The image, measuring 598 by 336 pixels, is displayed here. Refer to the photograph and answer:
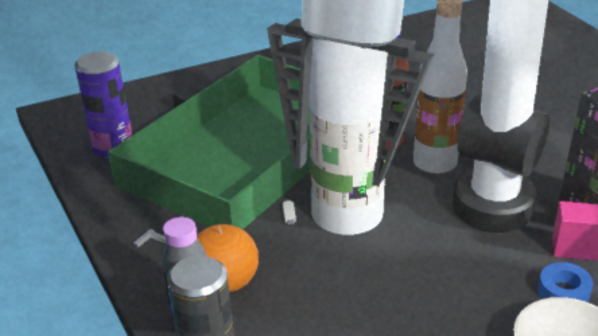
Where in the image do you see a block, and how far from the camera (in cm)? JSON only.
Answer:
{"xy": [579, 230], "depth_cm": 93.4}

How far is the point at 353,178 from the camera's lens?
3.148ft

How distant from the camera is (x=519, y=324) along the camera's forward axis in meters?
0.836

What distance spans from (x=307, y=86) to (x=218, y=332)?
0.885 feet

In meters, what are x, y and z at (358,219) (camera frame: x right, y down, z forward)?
(0.071, 0.061, 0.997)

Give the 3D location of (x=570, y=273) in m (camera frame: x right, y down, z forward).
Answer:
(0.304, 0.118, 0.916)

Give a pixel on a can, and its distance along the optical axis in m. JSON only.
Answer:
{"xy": [103, 101], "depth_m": 1.093}

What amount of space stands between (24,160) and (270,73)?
160.4 centimetres

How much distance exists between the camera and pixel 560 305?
2.824 ft

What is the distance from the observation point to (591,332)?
847mm

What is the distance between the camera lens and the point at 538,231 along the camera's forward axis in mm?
1001

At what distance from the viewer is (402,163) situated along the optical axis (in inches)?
44.33

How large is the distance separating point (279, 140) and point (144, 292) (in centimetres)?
32.4

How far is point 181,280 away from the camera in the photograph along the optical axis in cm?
75.6

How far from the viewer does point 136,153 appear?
3.643 ft
